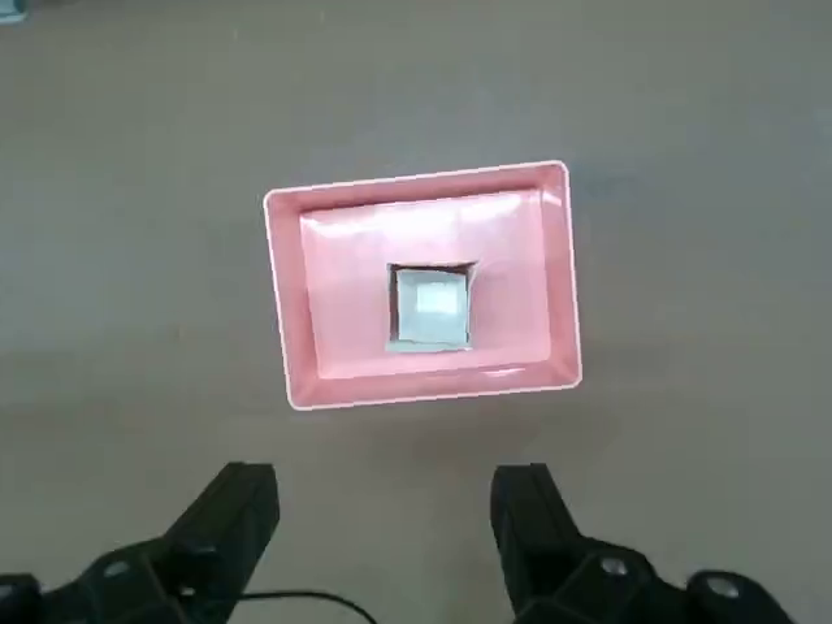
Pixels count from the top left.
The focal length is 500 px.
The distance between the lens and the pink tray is 63.0 cm.
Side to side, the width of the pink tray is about 32.2 cm.
